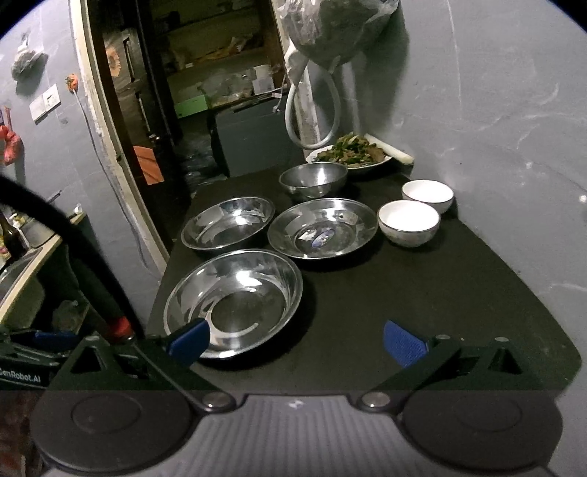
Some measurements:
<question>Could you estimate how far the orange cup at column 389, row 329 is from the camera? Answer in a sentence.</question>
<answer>No orange cup in view, so I can't say.</answer>
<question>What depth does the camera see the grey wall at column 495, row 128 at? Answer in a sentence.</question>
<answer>From where the picture was taken, the grey wall at column 495, row 128 is about 24.6 cm away.</answer>
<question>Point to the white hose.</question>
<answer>column 312, row 109</answer>
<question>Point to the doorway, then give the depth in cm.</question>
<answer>column 206, row 91, 174.9 cm</answer>
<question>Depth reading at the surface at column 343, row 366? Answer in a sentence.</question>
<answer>Relative to the camera, the surface at column 343, row 366 sits at a depth of 23.2 cm.</answer>
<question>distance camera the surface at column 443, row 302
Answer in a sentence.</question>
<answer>The surface at column 443, row 302 lies at roughly 26.5 cm from the camera.</answer>
